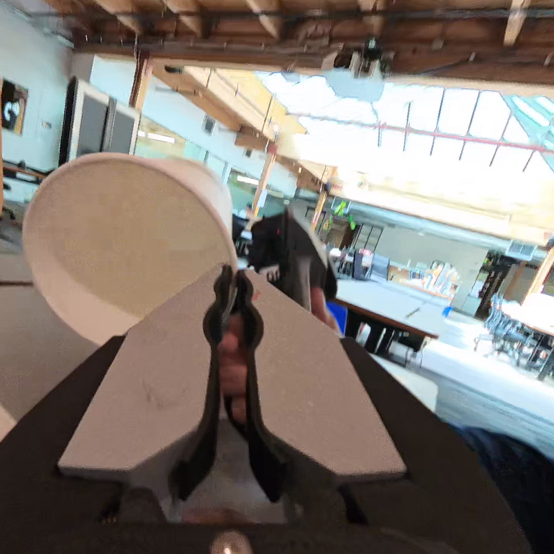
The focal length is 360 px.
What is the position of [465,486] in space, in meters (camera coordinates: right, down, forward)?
(0.032, 0.036, 0.064)

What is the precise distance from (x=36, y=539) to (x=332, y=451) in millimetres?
51

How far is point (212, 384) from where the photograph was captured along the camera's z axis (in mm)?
78

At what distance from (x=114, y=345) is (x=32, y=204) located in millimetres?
87

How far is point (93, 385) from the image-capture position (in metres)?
0.075

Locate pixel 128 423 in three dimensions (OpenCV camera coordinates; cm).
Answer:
(-3.0, 3.0, 6.7)

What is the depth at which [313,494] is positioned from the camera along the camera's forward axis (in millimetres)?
64

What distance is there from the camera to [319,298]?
0.803ft

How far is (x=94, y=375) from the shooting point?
0.253 ft

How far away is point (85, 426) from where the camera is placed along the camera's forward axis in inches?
2.57

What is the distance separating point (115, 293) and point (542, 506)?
1.201 feet

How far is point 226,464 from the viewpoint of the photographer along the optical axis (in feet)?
0.934

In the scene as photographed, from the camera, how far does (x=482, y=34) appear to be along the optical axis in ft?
12.543

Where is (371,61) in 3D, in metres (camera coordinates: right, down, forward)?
(0.869, -2.068, 3.863)

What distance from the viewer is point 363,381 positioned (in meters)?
0.084

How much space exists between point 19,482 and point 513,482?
0.376m
